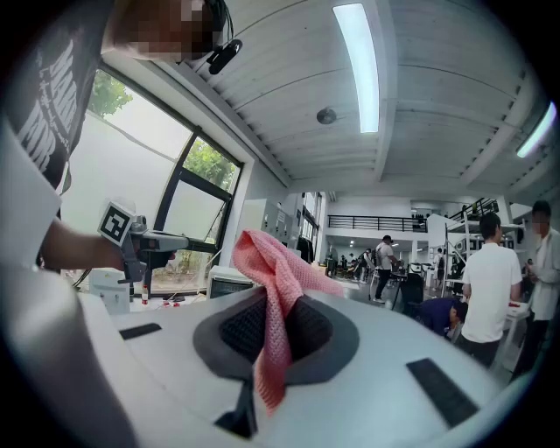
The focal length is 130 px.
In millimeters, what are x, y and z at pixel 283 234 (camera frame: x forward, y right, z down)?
(2102, 57, 189)

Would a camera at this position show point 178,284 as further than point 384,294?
No

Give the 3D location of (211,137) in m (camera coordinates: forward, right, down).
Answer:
(1.590, -0.984, -1.221)

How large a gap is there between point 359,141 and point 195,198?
8.019ft

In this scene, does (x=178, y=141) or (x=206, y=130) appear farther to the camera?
(x=206, y=130)

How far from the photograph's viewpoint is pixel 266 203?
1.681m

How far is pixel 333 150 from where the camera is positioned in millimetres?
1890

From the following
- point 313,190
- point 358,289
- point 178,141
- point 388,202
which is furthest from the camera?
point 388,202

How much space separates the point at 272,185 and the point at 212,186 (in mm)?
1191

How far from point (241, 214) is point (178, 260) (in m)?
1.129

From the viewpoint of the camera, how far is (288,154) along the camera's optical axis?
2202 millimetres

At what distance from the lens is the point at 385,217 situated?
5210mm

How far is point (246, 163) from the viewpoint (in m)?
2.134

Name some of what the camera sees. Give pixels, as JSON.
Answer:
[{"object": "cloth", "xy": [276, 298]}]

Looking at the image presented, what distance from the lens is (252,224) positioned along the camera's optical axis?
1.679m

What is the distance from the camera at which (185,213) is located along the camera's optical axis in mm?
1526

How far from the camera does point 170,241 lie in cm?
23.4

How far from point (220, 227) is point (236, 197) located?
1.725 ft
